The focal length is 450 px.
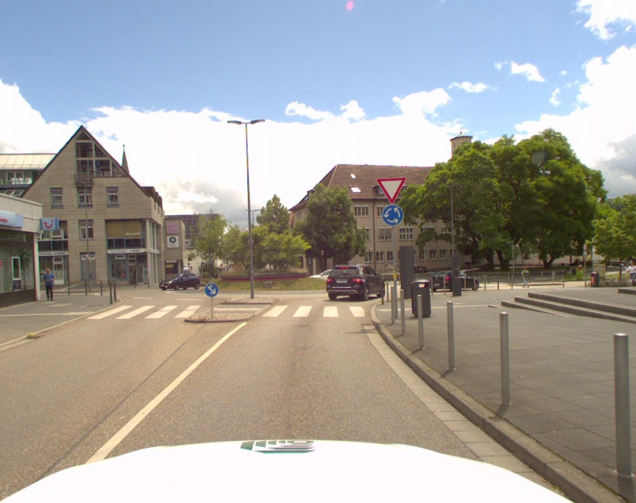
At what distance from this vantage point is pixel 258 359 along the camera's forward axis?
763 cm

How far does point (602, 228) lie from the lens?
35.7 meters

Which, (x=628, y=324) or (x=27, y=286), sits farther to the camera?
(x=27, y=286)

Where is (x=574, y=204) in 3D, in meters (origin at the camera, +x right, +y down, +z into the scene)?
(29.57, -5.35, 56.31)

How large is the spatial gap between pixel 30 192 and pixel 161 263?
55.7ft

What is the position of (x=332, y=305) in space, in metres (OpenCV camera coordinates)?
(0.53, 2.28, 19.13)

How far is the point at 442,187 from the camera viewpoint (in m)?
53.5

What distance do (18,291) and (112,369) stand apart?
56.8ft

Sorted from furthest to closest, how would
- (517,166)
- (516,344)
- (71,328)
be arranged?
(517,166) > (71,328) > (516,344)

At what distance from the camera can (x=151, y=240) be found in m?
48.6

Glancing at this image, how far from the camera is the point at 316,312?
15976 mm

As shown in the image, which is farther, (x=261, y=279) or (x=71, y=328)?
(x=261, y=279)

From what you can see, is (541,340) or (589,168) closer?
(541,340)

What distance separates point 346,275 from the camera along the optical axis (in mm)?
21599

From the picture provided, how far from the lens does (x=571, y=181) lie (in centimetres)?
5202

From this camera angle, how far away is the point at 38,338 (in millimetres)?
10425

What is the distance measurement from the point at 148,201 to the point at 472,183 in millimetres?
35302

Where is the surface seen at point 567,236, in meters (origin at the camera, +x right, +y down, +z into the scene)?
(26.99, -1.53, 52.54)

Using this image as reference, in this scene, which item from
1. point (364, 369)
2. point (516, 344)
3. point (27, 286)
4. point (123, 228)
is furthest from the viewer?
point (123, 228)

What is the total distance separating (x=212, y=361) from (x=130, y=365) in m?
1.36

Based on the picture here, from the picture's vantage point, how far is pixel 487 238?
2086 inches

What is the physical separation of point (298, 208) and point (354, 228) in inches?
798

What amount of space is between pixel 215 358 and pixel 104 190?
43569 millimetres
